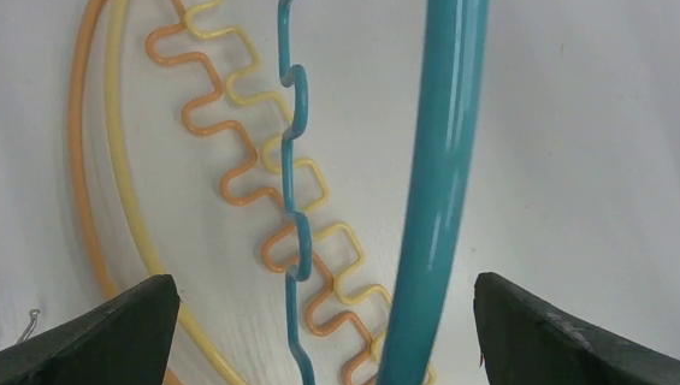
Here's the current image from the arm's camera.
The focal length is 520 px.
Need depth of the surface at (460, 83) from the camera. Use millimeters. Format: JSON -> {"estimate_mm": 92}
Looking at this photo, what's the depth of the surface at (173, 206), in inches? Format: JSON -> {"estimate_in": 11.8}
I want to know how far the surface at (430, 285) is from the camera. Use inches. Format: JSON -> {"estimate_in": 3.8}
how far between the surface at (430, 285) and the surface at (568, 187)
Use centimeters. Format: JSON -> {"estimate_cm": 40.3}
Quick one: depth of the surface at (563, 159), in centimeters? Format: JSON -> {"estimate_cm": 46.2}
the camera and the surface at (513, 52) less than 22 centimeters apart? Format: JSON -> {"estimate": false}
